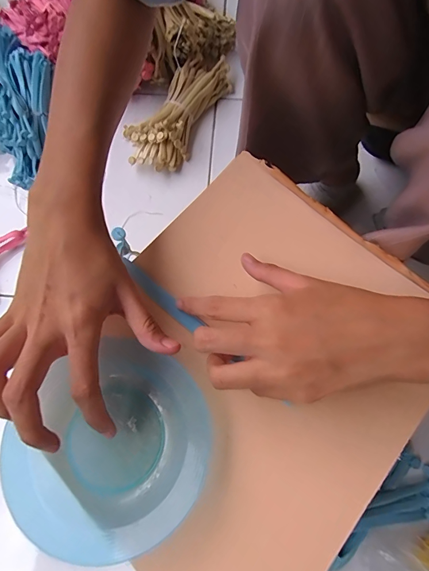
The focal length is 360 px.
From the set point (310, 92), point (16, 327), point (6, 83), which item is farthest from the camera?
point (6, 83)

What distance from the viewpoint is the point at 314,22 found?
0.749ft

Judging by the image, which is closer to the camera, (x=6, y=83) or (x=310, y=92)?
(x=310, y=92)

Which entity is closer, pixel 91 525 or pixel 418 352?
pixel 418 352

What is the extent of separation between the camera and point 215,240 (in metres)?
0.30

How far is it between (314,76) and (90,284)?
222 millimetres

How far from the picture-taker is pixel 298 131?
32.3 centimetres

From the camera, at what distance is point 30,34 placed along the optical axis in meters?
0.56

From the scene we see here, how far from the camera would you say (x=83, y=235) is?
22.8 centimetres

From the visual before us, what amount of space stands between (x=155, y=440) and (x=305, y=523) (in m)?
0.11

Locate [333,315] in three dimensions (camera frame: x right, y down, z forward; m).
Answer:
(0.069, 0.017, 0.207)

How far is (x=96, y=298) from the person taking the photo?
0.721 ft

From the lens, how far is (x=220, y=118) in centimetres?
63.9

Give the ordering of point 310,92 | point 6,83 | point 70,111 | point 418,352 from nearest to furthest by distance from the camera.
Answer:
point 418,352 → point 70,111 → point 310,92 → point 6,83

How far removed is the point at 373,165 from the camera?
0.59 meters

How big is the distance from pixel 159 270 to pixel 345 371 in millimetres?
158

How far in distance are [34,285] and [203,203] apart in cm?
14.9

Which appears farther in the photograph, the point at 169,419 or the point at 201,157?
the point at 201,157

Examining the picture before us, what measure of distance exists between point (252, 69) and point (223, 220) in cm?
11.3

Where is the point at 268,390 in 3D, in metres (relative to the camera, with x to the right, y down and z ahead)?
(0.032, 0.063, 0.216)

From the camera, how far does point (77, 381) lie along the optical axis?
21.0cm

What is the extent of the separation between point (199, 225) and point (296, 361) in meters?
0.15

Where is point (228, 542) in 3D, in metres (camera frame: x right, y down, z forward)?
(0.008, 0.161, 0.223)
